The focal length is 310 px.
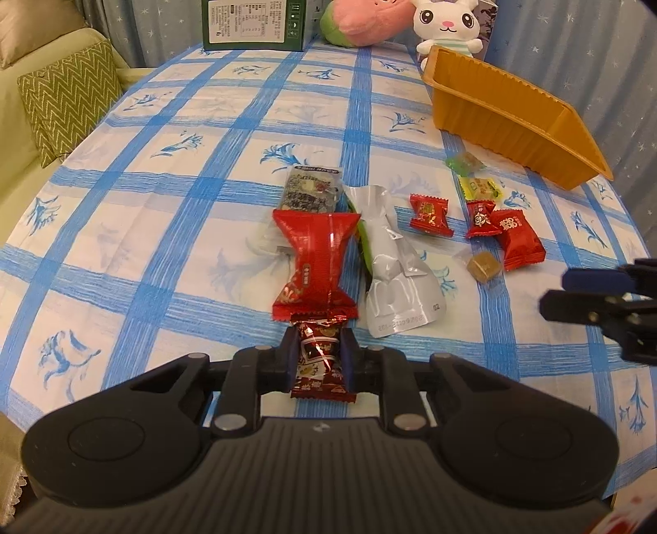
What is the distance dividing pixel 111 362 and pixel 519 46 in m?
1.007

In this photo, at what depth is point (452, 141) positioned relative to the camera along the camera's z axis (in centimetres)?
32.5

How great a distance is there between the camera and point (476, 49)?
39.9 centimetres

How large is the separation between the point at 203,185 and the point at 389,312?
18.3 centimetres

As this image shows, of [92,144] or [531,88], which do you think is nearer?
[92,144]

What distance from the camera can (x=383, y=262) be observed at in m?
0.187

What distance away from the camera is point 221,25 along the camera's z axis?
43.1 cm

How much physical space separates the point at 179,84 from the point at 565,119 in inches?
24.40

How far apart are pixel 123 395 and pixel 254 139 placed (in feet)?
0.904

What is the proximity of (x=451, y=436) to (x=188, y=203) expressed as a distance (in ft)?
0.784

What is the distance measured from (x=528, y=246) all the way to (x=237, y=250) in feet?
0.737

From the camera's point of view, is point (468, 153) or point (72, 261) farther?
point (468, 153)

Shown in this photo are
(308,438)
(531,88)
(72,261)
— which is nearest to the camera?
(308,438)

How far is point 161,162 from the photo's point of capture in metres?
0.261

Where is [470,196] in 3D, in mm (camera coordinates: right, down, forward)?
(140, -59, 258)

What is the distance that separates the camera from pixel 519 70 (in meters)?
0.595

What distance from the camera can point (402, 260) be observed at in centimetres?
19.0

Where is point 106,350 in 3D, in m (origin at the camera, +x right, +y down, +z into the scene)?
(-0.137, 0.058, 0.155)

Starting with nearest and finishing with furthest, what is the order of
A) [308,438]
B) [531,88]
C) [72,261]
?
[308,438], [72,261], [531,88]

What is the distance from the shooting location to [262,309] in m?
0.184

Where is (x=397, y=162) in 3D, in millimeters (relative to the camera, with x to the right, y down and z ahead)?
(75, -96, 285)

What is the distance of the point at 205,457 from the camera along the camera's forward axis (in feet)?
0.156
